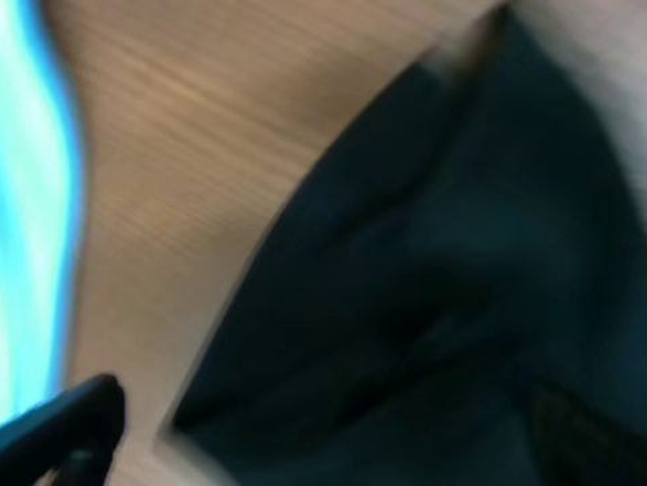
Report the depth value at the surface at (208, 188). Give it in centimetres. ~18.5cm
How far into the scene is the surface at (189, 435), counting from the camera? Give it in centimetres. ~20.2cm
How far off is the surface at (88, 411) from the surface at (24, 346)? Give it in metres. ~0.163m
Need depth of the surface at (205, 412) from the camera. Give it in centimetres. ~19.6cm
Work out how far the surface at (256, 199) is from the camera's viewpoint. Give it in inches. ~7.1in
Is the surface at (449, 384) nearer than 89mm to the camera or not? nope
